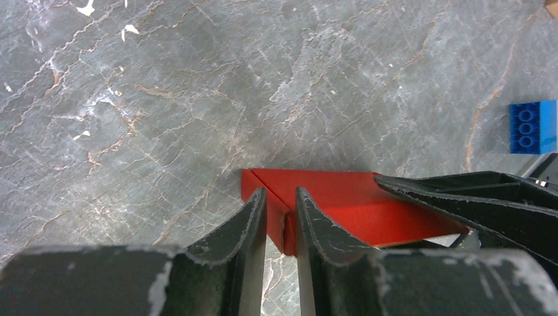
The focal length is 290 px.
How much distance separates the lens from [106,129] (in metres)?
0.179

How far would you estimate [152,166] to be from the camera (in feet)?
0.629

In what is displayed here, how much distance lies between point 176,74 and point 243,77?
47 millimetres

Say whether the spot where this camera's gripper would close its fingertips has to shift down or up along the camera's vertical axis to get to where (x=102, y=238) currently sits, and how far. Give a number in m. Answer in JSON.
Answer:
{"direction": "down", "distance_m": 0.033}

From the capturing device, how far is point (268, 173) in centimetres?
20.5

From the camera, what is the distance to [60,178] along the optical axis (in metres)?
0.171

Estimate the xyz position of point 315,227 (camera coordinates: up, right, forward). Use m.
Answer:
(-0.022, 0.010, 0.093)

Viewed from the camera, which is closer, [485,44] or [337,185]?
[337,185]

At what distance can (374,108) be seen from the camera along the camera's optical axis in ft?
0.879

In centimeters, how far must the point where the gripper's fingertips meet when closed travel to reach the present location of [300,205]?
3.0

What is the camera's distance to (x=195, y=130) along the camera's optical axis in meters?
0.202

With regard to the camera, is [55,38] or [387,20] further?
[387,20]

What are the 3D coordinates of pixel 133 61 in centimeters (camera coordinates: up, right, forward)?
(6.3, -9.7, 18.3)

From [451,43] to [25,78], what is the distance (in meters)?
0.371

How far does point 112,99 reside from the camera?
0.589ft

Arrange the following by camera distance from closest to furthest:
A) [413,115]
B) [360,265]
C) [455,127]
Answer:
[360,265], [413,115], [455,127]

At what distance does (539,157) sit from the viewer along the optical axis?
39.7 cm

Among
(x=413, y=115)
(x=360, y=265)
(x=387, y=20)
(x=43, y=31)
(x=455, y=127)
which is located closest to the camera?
(x=360, y=265)

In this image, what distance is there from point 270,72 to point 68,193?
159 mm

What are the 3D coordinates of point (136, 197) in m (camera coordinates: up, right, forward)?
(-0.026, -0.098, 0.189)

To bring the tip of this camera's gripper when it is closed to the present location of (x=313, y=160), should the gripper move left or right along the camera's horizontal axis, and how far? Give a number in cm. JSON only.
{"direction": "right", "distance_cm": 2.8}

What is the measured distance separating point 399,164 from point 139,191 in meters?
0.234

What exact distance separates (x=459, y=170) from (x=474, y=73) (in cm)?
11.4

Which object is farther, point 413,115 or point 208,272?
point 413,115

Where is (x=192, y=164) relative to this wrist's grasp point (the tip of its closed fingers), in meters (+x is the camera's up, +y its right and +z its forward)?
(0.015, -0.063, 0.053)

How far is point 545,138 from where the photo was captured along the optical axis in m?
0.342

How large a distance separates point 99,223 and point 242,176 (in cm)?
9.8
